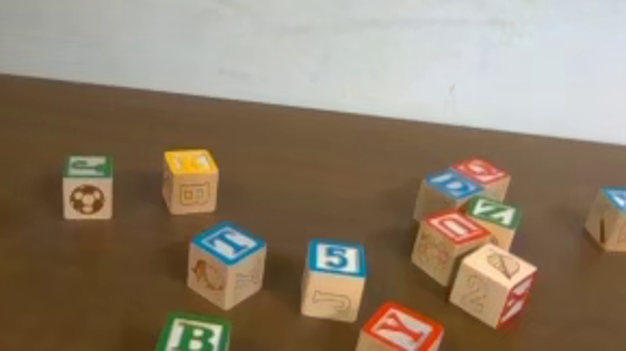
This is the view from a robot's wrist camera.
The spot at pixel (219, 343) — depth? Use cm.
31 cm
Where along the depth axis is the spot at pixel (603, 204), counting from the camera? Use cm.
49 cm
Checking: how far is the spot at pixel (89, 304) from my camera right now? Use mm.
363 mm
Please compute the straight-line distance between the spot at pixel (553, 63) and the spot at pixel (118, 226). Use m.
0.39 m
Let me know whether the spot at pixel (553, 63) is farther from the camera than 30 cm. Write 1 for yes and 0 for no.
1
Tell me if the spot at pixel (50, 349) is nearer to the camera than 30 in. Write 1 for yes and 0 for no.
1
